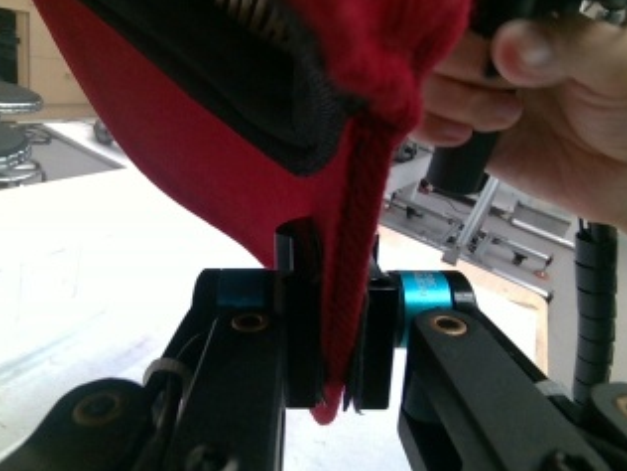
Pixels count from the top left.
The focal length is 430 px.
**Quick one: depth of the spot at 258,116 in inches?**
About 2.8 in.

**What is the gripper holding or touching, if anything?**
The gripper is pinching the edge of a red fabric item with a black part.

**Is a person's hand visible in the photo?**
Yes, at the upper right.

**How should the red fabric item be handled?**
Hold it firmly by its edge and move it slowly, so the soft fabric doesn't slip or get pulled out of shape.

